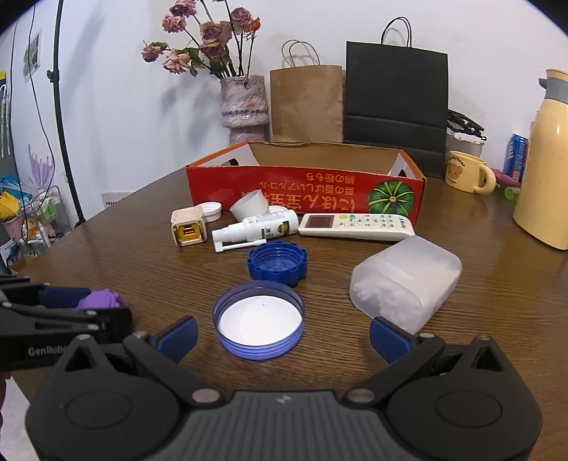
[request] Find the real distance, not the image one, between the spot at (247, 307) and the spot at (342, 232). Give it in cm. Digits only.
[reply] 14
[request] Check which of the spot at (347, 120) and the spot at (247, 307) is farther from the camera.
[reply] spot at (347, 120)
[request] Give me the depth of the spot at (296, 353). Give it in cm. Digits only.
[reply] 17
[request] Please report the distance between the lens and the spot at (205, 321). Give it in cm. Digits only.
[reply] 20
[request] Hey, which is nearer the camera, the spot at (342, 232) or the spot at (274, 104)?
[reply] spot at (342, 232)
[request] What distance is the spot at (104, 180) from the camera at? Give it in cm. Digits only.
[reply] 105
[request] Find the real distance, not the image one, between the spot at (104, 180) and the spot at (205, 321). Give it in cm. Digits only.
[reply] 127
[request] If you stretched a string from the spot at (274, 104) straight to the spot at (296, 353), how long would it be? Give it in cm. Digits only.
[reply] 68
